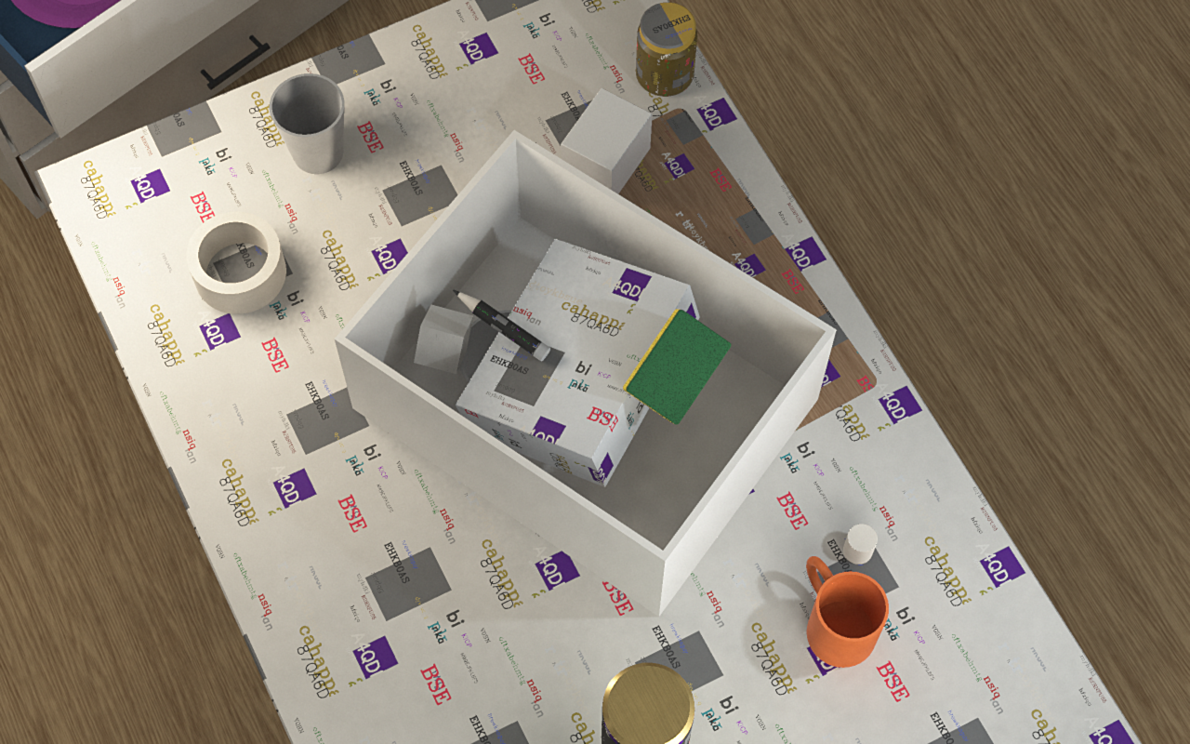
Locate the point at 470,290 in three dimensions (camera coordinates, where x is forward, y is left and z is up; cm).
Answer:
(213.8, 13.7, 9.0)

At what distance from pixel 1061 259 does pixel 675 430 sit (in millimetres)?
1089

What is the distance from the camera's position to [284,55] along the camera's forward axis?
3081 millimetres

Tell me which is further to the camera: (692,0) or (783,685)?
(692,0)

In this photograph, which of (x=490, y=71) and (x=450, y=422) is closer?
(x=450, y=422)

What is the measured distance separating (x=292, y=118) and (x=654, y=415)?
0.534 m

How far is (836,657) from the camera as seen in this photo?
1.937m

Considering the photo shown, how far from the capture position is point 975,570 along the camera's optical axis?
2.007m

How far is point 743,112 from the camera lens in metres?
3.041

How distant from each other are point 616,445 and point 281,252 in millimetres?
448

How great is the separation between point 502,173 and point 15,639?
1.102m

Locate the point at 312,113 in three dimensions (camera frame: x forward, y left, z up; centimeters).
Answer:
(219.7, 32.0, 29.2)

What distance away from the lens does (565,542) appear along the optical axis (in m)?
1.982

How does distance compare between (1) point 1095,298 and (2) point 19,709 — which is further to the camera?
(1) point 1095,298

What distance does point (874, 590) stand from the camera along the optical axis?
1919 millimetres

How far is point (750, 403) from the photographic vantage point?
2.082 m

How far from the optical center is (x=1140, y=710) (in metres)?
2.638
